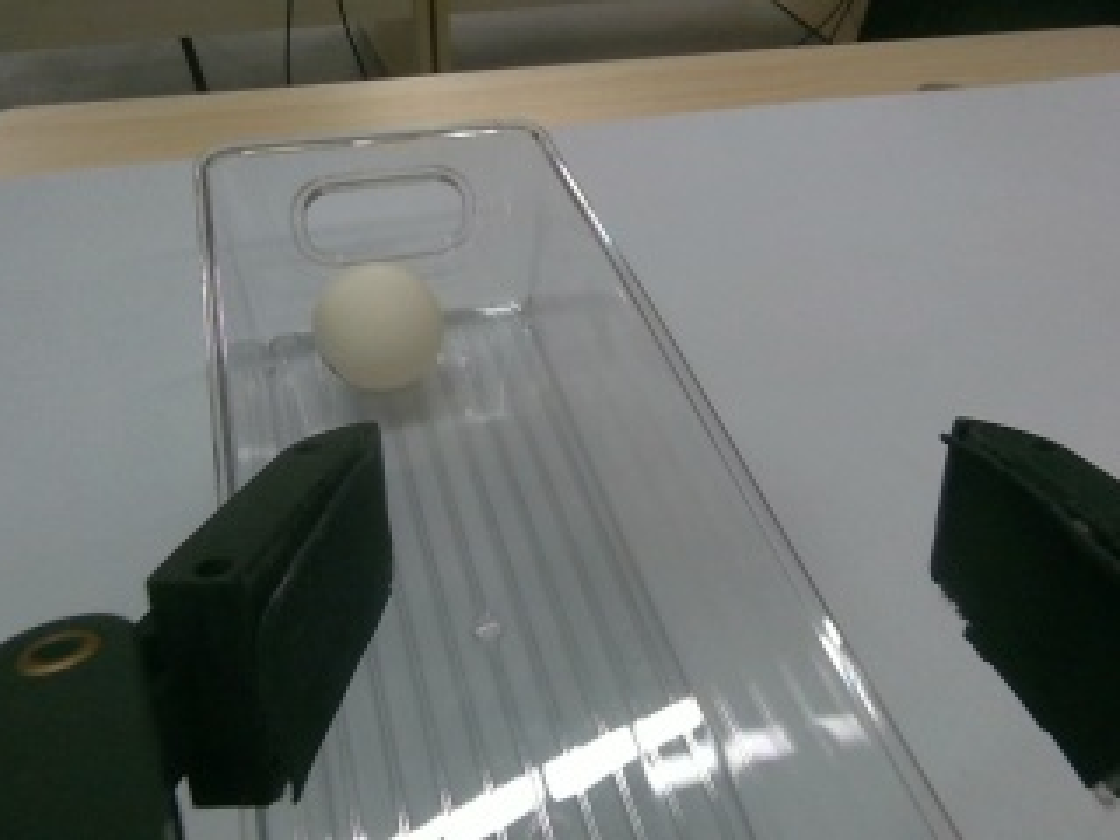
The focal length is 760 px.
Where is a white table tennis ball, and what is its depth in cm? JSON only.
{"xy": [379, 320], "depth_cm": 23.3}
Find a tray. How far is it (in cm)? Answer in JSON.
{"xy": [610, 691], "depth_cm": 19.8}
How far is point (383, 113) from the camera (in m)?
0.40
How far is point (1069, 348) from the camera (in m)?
0.30
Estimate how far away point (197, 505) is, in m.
0.22
